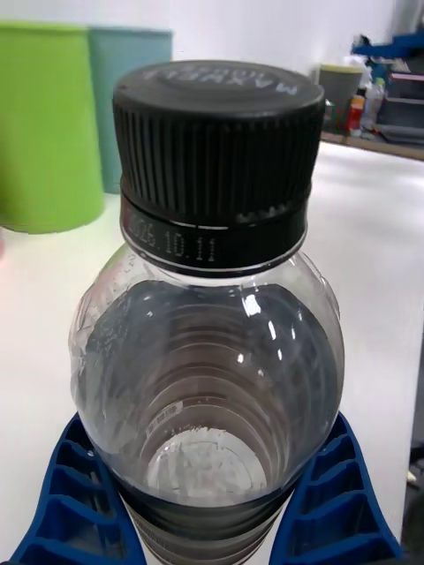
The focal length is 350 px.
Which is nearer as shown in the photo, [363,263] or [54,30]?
[54,30]

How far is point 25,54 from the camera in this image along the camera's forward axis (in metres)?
0.34

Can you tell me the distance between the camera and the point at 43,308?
34.5 centimetres

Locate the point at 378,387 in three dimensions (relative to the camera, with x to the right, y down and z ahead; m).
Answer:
(0.140, 0.087, 0.287)

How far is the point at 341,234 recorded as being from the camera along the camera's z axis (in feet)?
1.65

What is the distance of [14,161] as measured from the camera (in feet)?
1.32

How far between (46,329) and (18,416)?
0.299 ft

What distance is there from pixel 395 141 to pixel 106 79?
140.2cm

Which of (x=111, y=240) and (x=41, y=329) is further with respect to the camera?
(x=111, y=240)

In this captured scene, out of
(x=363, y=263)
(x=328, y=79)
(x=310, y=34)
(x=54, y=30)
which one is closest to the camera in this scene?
(x=54, y=30)

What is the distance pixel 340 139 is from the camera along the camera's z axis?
152.3 centimetres

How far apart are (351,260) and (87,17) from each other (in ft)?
1.84

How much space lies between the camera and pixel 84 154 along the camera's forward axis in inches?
17.49

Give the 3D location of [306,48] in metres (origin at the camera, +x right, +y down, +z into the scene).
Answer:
(0.381, -0.934, 1.358)

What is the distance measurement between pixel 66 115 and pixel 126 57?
0.14 meters

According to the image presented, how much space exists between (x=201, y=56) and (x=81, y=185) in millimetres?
596

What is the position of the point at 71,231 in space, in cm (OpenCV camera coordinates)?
(-19.0, -7.2, 47.2)

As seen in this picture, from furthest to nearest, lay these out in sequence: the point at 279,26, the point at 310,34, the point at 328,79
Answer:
the point at 328,79
the point at 310,34
the point at 279,26

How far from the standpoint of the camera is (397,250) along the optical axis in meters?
0.48

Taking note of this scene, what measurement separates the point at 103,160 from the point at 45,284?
0.26 metres

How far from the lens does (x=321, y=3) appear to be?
1.31 metres

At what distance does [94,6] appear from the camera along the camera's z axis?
1.832 ft

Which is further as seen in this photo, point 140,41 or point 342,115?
point 342,115
